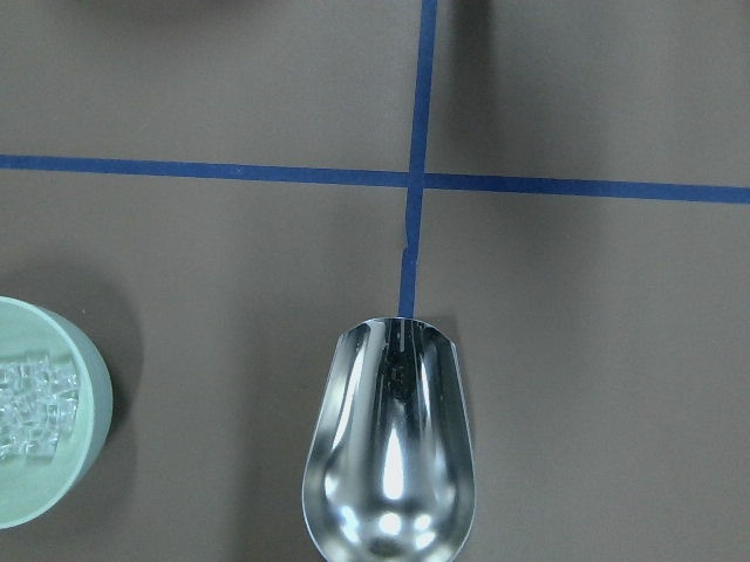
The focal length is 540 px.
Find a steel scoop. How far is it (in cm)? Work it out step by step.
Position in the image: (389, 471)
Endpoints: (313, 439), (469, 439)
Apparent span = 469 − 313 = 156 px
Physical span ≈ 9.3 cm
Distance = focal length × physical span ÷ apparent span = 540 × 9.3 ÷ 156 = 32.2 cm
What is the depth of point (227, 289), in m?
0.363
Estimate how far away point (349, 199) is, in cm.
35.7
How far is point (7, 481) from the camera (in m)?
0.358
